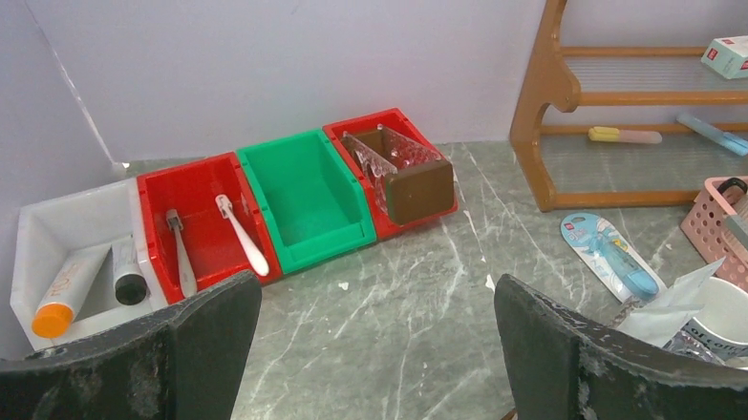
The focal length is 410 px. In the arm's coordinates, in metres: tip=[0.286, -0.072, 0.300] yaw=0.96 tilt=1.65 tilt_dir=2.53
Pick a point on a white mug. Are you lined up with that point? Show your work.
White mug: pixel (729, 325)
Going straight down, the gripper lands: below the picture
Offset right in the picture ≈ 0.321 m
Offset up in the picture ≈ 0.108 m
Picture right, in the arm's axes = (cos(yaw), sin(yaw)) = (cos(0.96), sin(0.96)) = (0.574, 0.819)
Picture up, in the arm's axes = (-sin(yaw), cos(yaw)) = (-0.819, 0.574)
Move = offset right · picture right + offset up · picture up = 0.321 · (0.574, 0.819) + 0.108 · (-0.819, 0.574) = (0.096, 0.325) m
New position = tip + move = (0.286, -0.072) + (0.096, 0.325) = (0.382, 0.253) m
Length of the move = √(0.096² + 0.325²) = 0.339 m
Lined up (within 0.02 m)? 0.339 ≥ 0.02, so no
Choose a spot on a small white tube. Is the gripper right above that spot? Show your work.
Small white tube: pixel (65, 295)
Going straight down, the gripper lands: below the picture
Offset right in the picture ≈ -0.311 m
Offset up in the picture ≈ 0.140 m
Picture right, in the arm's axes = (cos(yaw), sin(yaw)) = (cos(0.96), sin(0.96)) = (0.574, 0.819)
Picture up, in the arm's axes = (-sin(yaw), cos(yaw)) = (-0.819, 0.574)
Move = offset right · picture right + offset up · picture up = -0.311 · (0.574, 0.819) + 0.140 · (-0.819, 0.574) = (-0.293, -0.174) m
New position = tip + move = (0.286, -0.072) + (-0.293, -0.174) = (-0.007, -0.246) m
Length of the move = √((-0.293)² + (-0.174)²) = 0.341 m
Lined up (within 0.02 m)? 0.341 ≥ 0.02, so no
